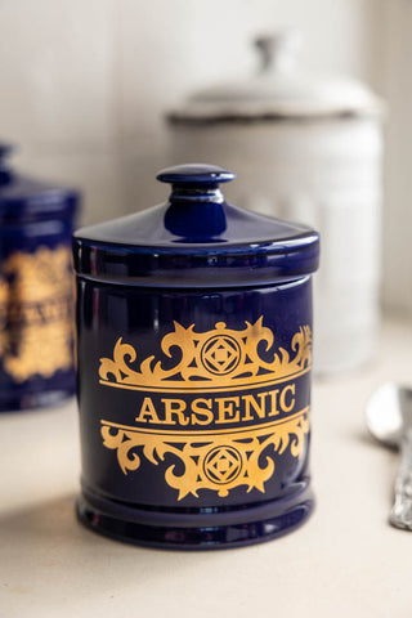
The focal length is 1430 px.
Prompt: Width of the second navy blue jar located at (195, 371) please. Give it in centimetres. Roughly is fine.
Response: That'd be about 10 centimetres.

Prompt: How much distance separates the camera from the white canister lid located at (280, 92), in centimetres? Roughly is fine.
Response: Roughly 85 centimetres.

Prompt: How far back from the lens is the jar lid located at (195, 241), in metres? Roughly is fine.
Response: Around 0.59 metres.

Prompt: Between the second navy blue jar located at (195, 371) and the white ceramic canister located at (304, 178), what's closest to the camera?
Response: The second navy blue jar, it seems.

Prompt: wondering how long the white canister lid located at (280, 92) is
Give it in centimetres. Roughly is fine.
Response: I'd put the white canister lid located at (280, 92) at 13 centimetres.

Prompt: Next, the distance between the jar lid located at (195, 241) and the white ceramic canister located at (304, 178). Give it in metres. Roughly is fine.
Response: Close to 0.29 metres.

